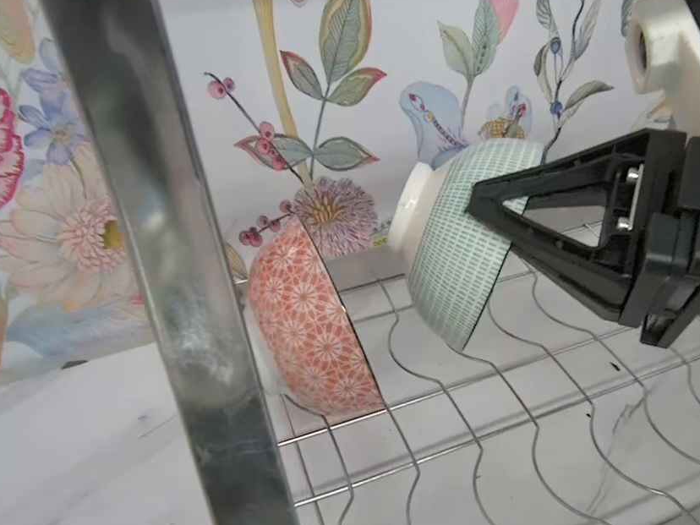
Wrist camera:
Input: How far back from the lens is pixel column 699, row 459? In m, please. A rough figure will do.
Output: 0.32m
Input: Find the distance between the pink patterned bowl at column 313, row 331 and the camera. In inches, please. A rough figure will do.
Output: 11in
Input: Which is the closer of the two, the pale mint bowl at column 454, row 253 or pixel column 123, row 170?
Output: pixel column 123, row 170
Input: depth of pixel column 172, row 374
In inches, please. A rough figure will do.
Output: 5in
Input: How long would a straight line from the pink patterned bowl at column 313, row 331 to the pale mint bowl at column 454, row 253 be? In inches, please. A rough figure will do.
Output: 3in
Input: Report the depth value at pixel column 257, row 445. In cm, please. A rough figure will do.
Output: 14cm
